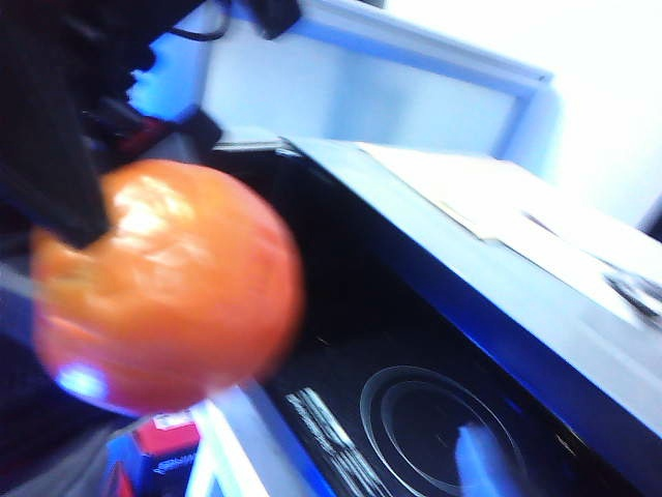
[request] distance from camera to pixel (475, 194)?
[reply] That's 37.8 centimeters.
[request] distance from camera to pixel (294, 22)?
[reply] That's 19.6 centimeters.
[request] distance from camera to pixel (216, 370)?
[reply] That's 12.6 centimeters.
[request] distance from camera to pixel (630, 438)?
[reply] That's 20.1 centimeters.
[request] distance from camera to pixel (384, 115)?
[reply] That's 64.6 centimeters.
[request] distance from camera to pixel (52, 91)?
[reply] That's 12.0 centimeters.
